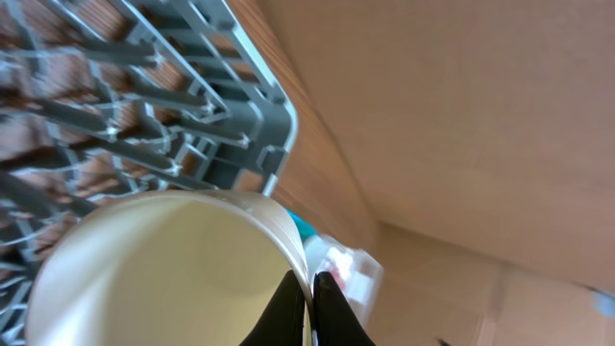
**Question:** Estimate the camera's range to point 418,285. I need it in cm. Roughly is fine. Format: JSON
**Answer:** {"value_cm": 119}

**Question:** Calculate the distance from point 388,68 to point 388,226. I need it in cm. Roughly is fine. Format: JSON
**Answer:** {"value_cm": 98}

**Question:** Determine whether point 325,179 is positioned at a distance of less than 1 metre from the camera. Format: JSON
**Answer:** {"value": true}

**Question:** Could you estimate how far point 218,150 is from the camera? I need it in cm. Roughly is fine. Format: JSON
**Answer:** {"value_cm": 36}

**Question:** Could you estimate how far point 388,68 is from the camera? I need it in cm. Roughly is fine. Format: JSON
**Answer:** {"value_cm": 41}

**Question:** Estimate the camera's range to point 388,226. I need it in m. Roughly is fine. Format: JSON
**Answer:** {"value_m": 1.29}

